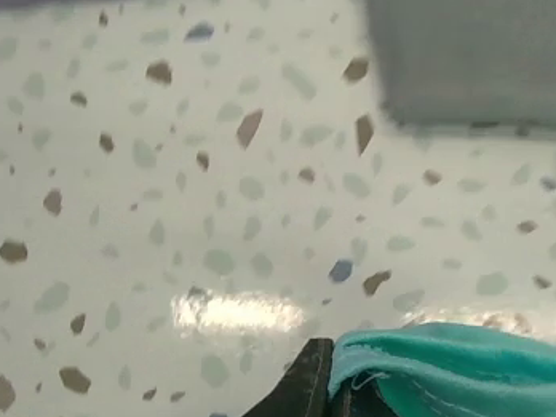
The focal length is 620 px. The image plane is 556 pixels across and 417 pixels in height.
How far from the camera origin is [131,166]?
1.379 ft

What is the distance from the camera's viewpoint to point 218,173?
0.409 m

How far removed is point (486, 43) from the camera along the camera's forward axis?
0.377m

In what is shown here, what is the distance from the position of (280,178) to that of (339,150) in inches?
1.63

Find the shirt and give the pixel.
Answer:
(489, 401)

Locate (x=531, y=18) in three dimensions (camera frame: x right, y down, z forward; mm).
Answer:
(158, -120, 380)

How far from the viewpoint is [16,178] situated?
0.431 meters

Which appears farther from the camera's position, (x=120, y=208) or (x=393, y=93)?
(x=120, y=208)

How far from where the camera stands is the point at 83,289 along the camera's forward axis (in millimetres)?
401

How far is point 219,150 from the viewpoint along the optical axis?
41.4cm

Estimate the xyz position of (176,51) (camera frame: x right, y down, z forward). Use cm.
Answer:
(-6.6, -10.4, 44.0)

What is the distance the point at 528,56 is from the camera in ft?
1.220

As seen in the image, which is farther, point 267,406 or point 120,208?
point 120,208

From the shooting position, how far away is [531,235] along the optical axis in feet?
1.194

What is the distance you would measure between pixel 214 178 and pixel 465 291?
17.3 cm

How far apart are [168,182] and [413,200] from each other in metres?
0.156

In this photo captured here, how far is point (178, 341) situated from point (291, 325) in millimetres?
69

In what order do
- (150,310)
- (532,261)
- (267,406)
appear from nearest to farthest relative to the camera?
(267,406) → (532,261) → (150,310)
